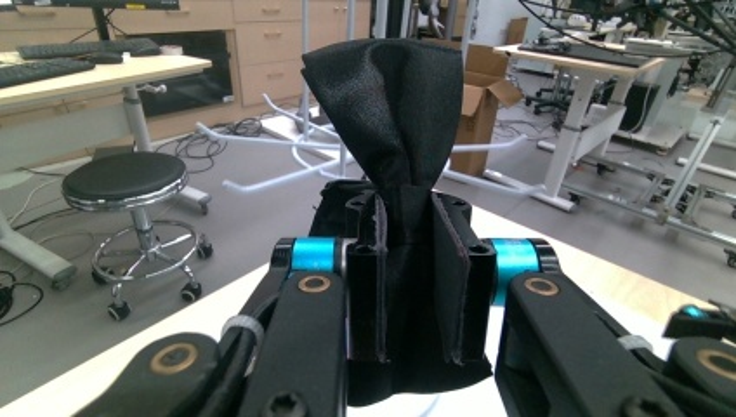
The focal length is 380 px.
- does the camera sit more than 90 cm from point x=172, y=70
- Yes
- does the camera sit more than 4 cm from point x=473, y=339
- Yes
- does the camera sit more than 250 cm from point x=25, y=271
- No
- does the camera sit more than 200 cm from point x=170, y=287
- No
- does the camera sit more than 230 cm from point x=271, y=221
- No
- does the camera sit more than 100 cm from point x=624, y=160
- Yes
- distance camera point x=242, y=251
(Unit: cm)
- Its depth is about 148 cm.
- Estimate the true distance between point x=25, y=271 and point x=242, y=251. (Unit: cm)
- 71 cm
